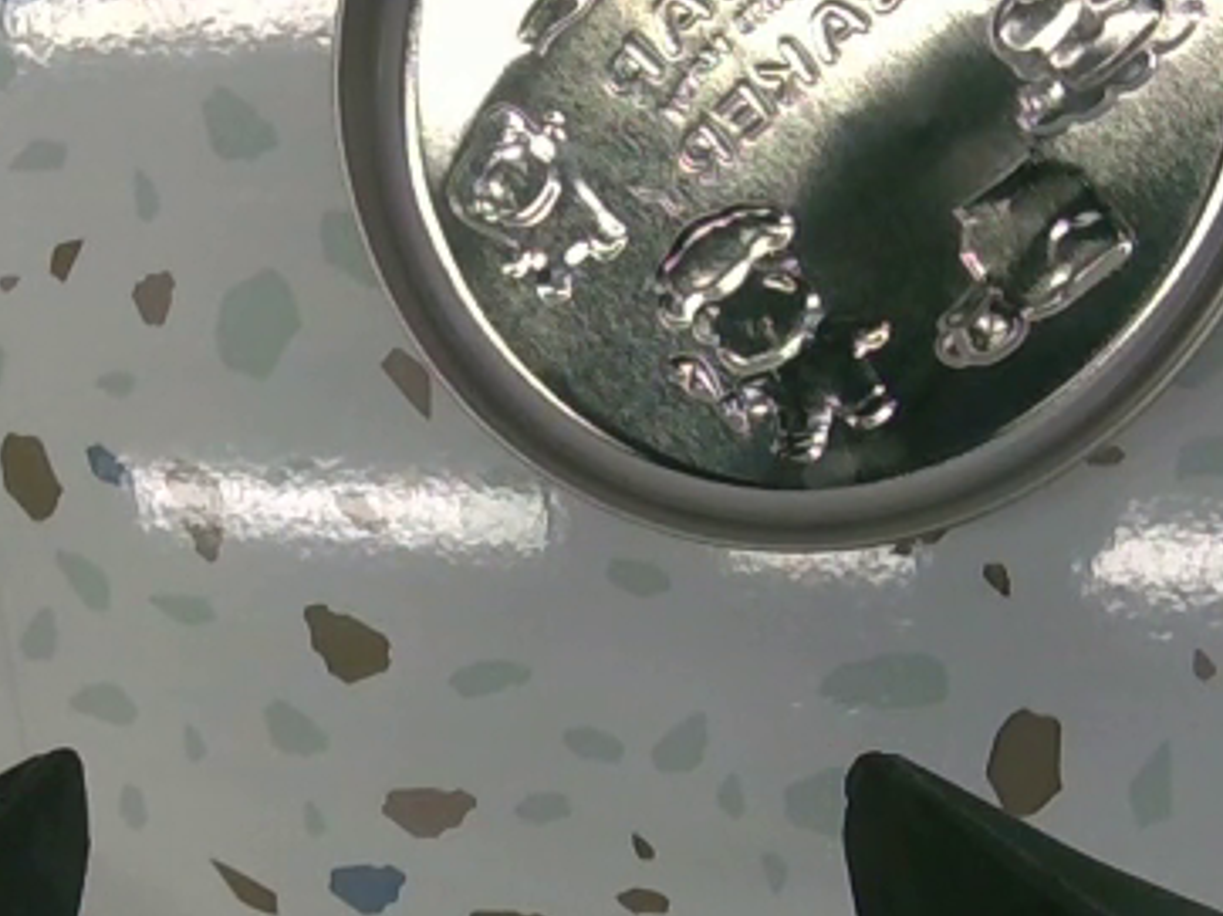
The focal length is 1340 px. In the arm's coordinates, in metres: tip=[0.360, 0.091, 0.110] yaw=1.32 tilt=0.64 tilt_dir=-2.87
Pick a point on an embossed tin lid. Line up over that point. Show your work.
Embossed tin lid: pixel (822, 150)
Where the gripper would land: (662, 554)
Offset right in the image: about 0.024 m
Offset up in the image: about 0.068 m
Image right, in the arm's axes = (cos(yaw), sin(yaw)) = (cos(1.32), sin(1.32)) = (0.248, 0.969)
Image up, in the arm's axes = (-sin(yaw), cos(yaw)) = (-0.969, 0.248)
Move = offset right * image right + offset up * image up = 0.024 * (0.248, 0.969) + 0.068 * (-0.969, 0.248) = (-0.060, 0.040) m
Goal = tip + move = (0.360, 0.091) + (-0.060, 0.040) = (0.300, 0.131) m
Length of the move = sqrt((-0.060)^2 + 0.040^2) = 0.072 m
Lined up already (within 0.02 m)? 0.072 >= 0.02, so no
